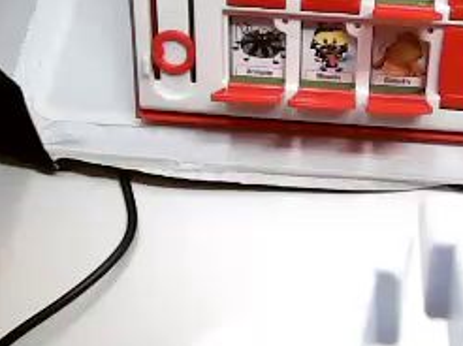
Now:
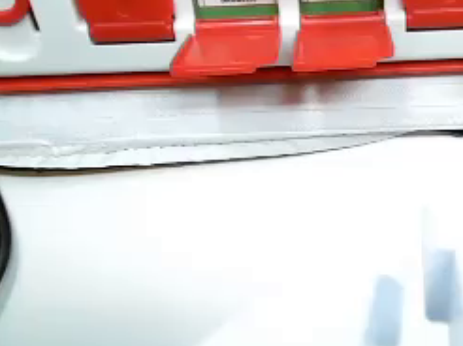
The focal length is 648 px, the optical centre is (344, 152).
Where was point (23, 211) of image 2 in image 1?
[147, 209]
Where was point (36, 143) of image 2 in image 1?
[170, 159]
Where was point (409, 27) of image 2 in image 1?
[441, 105]
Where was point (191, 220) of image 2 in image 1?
[267, 230]
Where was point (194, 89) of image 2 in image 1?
[288, 135]
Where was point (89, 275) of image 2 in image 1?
[186, 259]
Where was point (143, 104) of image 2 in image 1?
[249, 142]
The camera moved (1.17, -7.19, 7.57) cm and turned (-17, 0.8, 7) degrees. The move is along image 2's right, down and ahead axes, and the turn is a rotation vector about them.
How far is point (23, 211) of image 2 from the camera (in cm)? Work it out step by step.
Match in image 1: (147, 209)
Lens distortion: small
With the camera's turn undone = (147, 209) rotated by (17, -0.8, -7) degrees = (131, 40)
Disparity in y = 40 - 211 = -171 px
Pixels from centre = 40 - 152 = -112 px
Depth = (focal length * move down - pixels from centre * move ahead) / disparity = (648 * (-7.19) - (-112) * 7.57) / (-171) = (-4659.12 - (-847.84)) / (-171) = -3811.28 / (-171) = 22.3 cm
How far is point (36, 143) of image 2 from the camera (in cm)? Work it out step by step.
Match in image 1: (170, 159)
Lens distortion: small
With the camera's turn undone = (170, 159) rotated by (17, -0.8, -7) degrees = (144, -15)
Disparity in y = -15 - 143 = -158 px
Pixels from centre = -15 - 152 = -167 px
Depth = (focal length * move down - pixels from centre * move ahead) / disparity = (648 * (-7.19) - (-167) * 7.57) / (-158) = (-4659.12 - (-1264.19)) / (-158) = -3394.93 / (-158) = 21.5 cm
